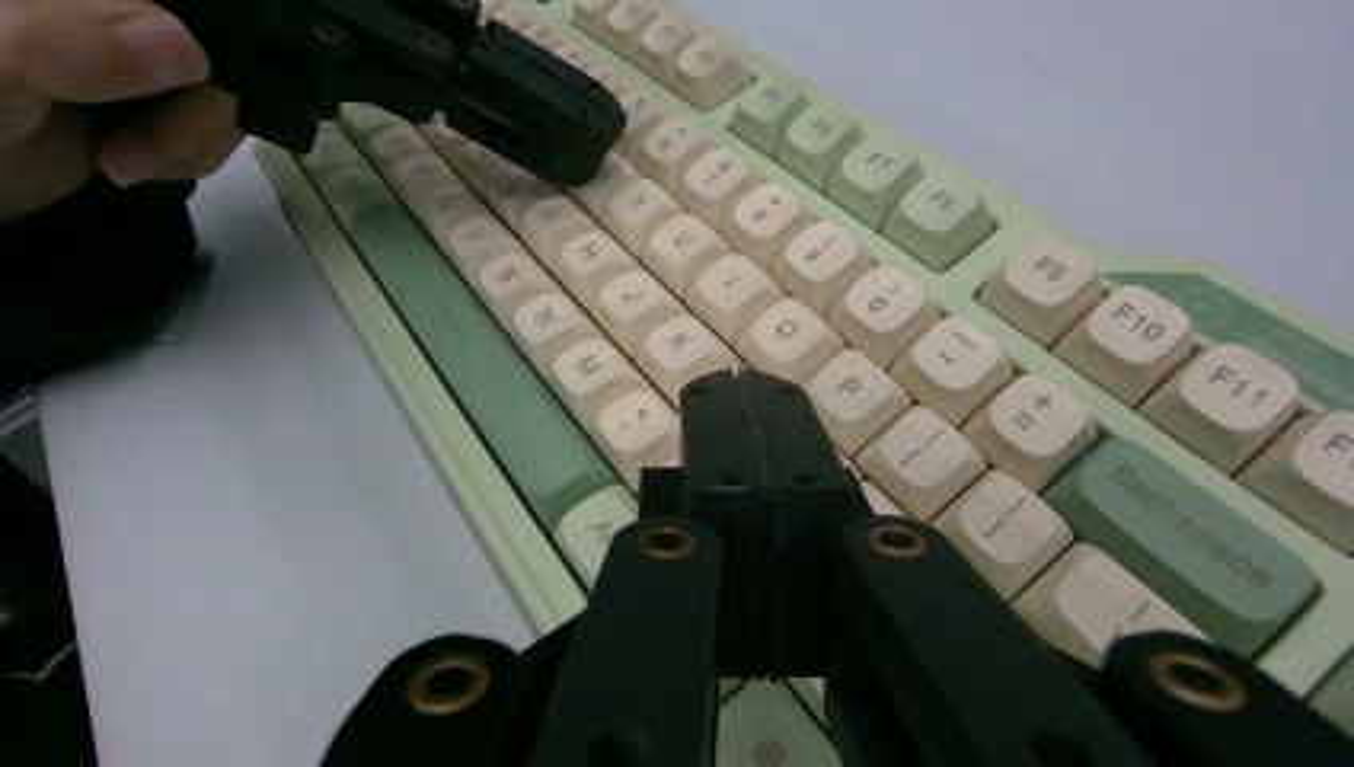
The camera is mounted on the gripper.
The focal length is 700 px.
the keyboard observed depth (centimeters):
12.5
camera-to-green space bar at (547, 455) distance (centimeters):
14.6
the green space bar at (547, 455) real width (centimeters):
1.7
